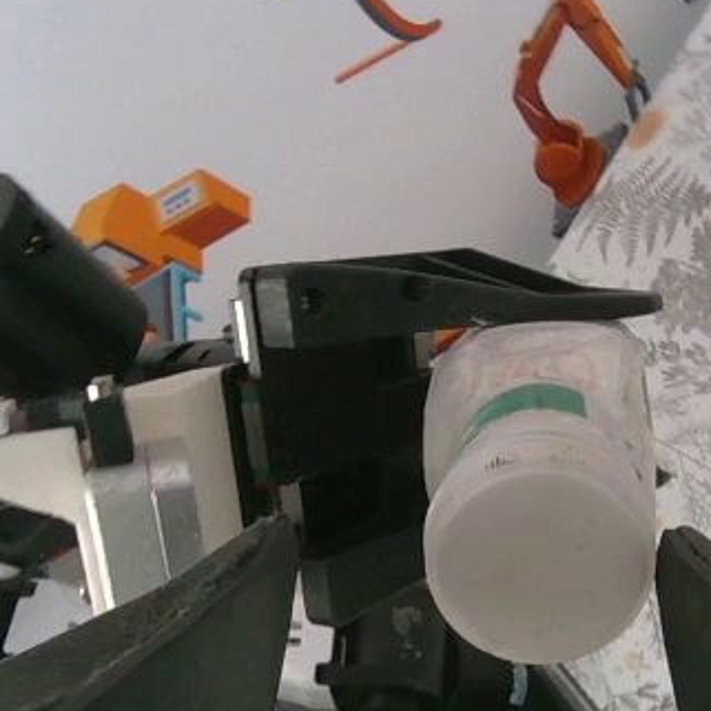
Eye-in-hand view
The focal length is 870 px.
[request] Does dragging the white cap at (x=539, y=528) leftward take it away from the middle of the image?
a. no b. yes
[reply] a. no
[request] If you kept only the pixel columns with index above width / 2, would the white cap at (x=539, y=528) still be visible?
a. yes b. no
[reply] a. yes
